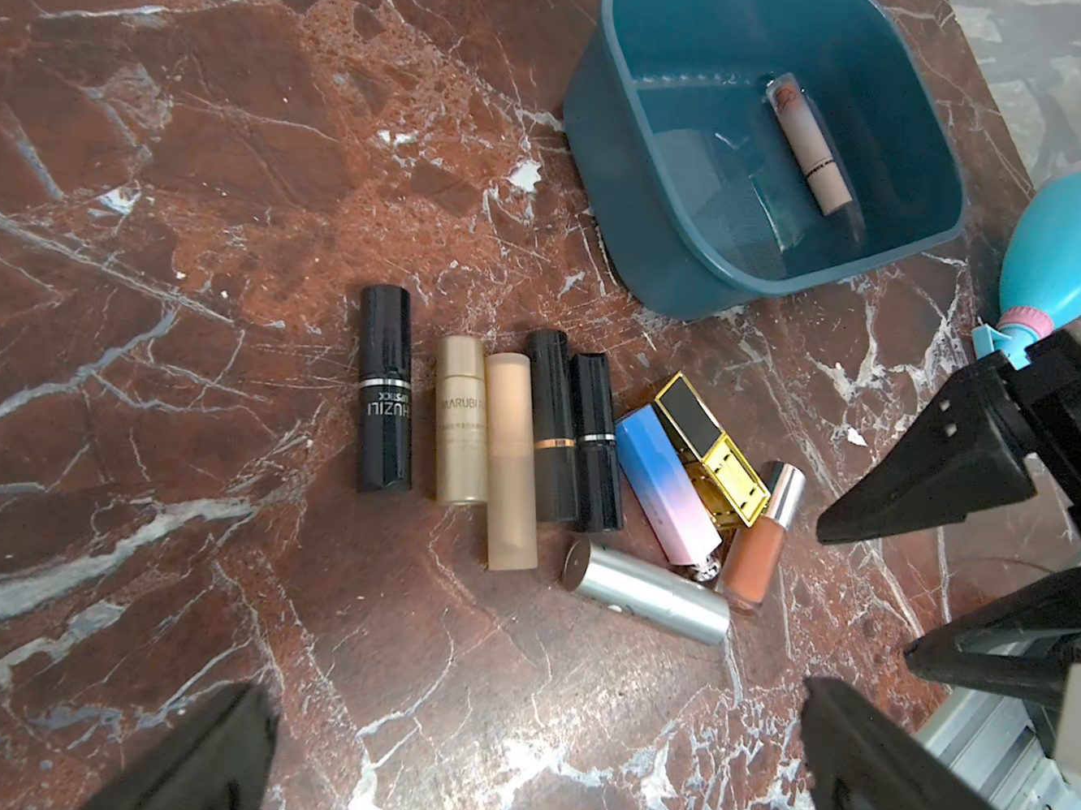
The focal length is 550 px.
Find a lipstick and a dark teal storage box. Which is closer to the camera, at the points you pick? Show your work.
Lipstick: pixel (386, 303), depth ≈ 21.4 cm
Dark teal storage box: pixel (652, 55), depth ≈ 31.7 cm
Comparison: 21.4 < 31.7
Closer to the camera: lipstick
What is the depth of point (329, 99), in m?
0.245
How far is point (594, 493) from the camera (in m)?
0.235
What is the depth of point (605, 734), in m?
0.230
